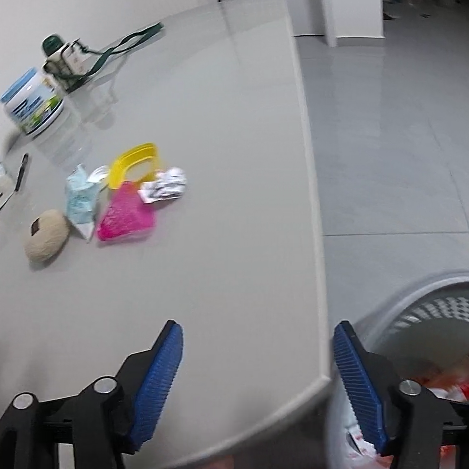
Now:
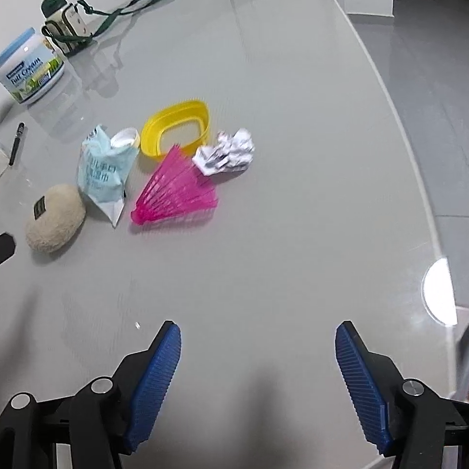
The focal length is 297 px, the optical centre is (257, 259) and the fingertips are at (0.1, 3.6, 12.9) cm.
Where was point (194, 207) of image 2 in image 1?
[139, 228]
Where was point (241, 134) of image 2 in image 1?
[173, 171]
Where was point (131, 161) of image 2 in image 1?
[96, 193]
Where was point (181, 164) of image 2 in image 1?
[130, 195]
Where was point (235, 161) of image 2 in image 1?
[167, 191]
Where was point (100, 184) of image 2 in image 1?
[77, 210]
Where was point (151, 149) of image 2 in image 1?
[116, 183]
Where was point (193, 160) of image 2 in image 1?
[138, 192]
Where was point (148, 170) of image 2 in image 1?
[114, 199]
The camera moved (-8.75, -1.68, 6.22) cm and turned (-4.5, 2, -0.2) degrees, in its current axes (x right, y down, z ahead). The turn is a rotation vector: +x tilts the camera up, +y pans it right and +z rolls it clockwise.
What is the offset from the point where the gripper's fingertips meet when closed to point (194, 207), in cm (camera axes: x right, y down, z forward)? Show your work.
Same point in image 1: (139, 228)
Lens distortion: too large to triangulate
Estimated depth ≈ 21.7 cm
Right of the camera ≈ -4.8 cm
Down from the camera ≈ -4.0 cm
From the fingertips = (right, down, depth) − fingertips = (-4.8, -4.0, 21.7) − (0.1, 3.6, 12.9) = (-4.9, -7.6, 8.8) cm
Between the fingers? no
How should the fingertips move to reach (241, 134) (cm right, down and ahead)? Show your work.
Same point in image 1: (173, 171)
Lens distortion: too large to triangulate
Estimated depth ≈ 22.6 cm
Right of the camera ≈ -1.3 cm
Down from the camera ≈ -10.2 cm
From the fingertips = (right, down, depth) − fingertips = (-1.3, -10.2, 22.6) − (0.1, 3.6, 12.9) = (-1.4, -13.8, 9.7) cm
Between the fingers? no
